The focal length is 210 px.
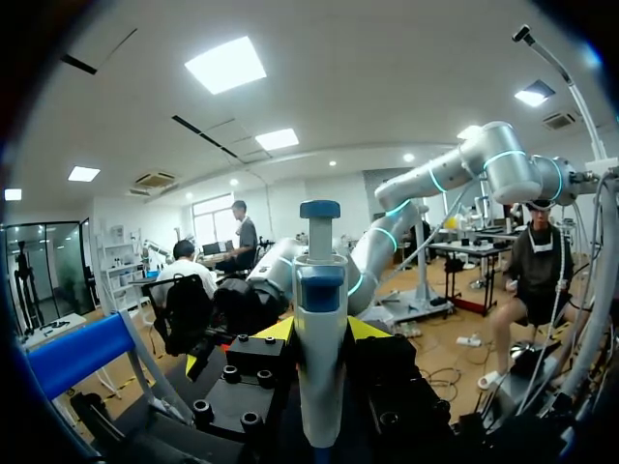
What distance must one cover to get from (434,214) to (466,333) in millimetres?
4637

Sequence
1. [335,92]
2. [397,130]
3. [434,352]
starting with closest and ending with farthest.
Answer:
[434,352]
[335,92]
[397,130]

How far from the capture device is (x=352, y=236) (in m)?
5.308

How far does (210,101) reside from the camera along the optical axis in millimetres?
1576

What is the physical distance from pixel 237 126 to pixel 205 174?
77.64 inches

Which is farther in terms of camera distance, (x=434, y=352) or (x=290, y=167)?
(x=290, y=167)

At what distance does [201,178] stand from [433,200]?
606.4cm

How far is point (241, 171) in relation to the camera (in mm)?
3833

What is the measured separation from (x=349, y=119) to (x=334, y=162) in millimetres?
1757

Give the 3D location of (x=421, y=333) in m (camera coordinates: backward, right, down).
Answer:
(-1.698, 1.002, 0.896)

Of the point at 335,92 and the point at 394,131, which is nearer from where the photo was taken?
the point at 335,92

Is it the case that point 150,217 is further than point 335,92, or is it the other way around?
point 150,217

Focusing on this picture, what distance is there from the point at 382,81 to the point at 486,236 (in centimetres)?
264.2

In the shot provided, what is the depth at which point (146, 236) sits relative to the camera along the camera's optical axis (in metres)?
3.782

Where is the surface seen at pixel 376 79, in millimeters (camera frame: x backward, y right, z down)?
(-1643, 622, -1756)

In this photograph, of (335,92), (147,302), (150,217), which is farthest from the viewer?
(150,217)

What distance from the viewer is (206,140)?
2377mm

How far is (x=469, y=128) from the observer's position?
2607 mm

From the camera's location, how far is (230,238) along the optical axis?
5.555m

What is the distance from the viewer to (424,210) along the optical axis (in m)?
2.002

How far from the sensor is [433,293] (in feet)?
7.401

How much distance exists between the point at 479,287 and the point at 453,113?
2699mm

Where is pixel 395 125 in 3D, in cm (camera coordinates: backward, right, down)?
(-280.6, 124.2, -191.2)
